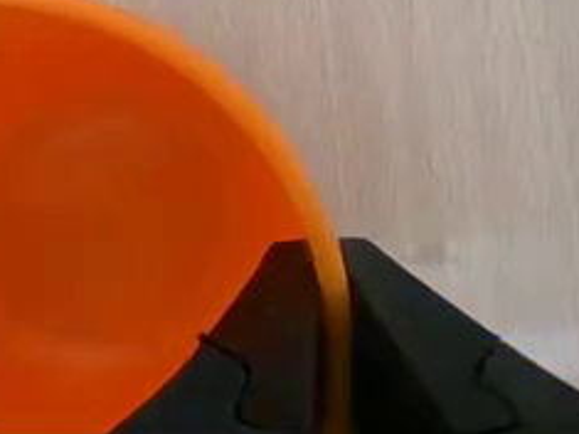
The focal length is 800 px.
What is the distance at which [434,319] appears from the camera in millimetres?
80

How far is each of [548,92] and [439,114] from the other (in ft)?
0.084

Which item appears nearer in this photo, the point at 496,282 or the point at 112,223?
the point at 112,223

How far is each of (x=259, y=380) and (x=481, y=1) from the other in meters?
0.136

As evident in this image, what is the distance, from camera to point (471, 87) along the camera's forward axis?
7.15 inches

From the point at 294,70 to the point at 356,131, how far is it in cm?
2.0

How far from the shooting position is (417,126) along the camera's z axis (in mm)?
181

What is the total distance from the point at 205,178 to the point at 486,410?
9.2 centimetres

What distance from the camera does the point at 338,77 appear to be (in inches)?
7.00

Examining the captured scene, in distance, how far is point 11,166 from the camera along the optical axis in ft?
0.467

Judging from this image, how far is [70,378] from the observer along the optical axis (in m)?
0.148

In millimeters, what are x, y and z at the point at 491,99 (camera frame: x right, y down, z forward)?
(46, -27, 182)

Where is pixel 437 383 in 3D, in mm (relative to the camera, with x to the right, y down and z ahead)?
(12, 13, 67)

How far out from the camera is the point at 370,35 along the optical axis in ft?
0.582

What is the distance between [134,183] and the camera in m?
0.147

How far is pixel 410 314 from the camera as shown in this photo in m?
0.081

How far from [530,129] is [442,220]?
2.9cm

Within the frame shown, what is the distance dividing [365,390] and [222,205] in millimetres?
70

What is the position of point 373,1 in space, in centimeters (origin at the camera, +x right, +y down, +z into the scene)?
(1.9, -4.9, 17.6)
